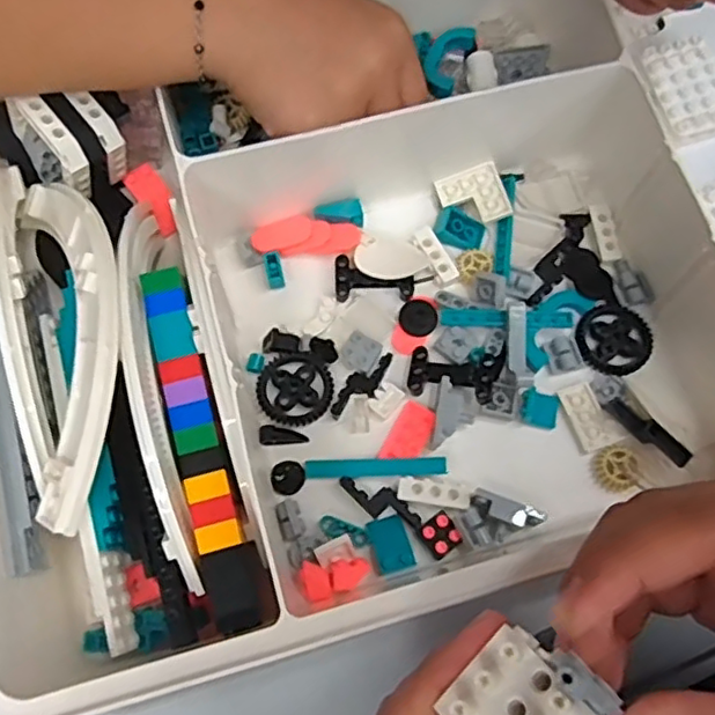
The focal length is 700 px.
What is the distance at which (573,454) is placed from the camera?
0.325 metres

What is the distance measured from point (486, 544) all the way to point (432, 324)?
107 mm

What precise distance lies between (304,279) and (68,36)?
144 mm

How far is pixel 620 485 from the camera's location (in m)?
0.314

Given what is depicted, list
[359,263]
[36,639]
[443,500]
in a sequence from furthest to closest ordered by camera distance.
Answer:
[359,263] > [443,500] > [36,639]

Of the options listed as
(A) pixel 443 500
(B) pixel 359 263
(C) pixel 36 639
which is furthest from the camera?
(B) pixel 359 263

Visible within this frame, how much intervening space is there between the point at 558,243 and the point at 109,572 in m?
0.261

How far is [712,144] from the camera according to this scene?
322 mm

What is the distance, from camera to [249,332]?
1.133 ft

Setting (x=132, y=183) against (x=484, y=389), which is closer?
(x=484, y=389)

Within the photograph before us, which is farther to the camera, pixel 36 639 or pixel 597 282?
pixel 597 282

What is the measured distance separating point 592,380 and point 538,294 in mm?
50

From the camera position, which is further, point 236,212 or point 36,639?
point 236,212

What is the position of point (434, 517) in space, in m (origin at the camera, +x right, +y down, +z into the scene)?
(0.034, 0.070, 0.308)

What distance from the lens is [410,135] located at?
1.231 feet

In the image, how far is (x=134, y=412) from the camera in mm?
261

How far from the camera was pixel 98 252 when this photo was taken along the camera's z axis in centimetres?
28.4

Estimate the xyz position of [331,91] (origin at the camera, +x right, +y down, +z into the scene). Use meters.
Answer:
(-0.011, -0.110, 0.293)

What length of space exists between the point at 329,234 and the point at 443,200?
6.3cm

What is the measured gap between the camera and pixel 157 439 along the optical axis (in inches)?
10.54

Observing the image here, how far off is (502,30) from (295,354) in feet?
0.710

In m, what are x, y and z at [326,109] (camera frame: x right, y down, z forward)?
(-0.013, -0.105, 0.297)

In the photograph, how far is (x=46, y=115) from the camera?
31.5 cm
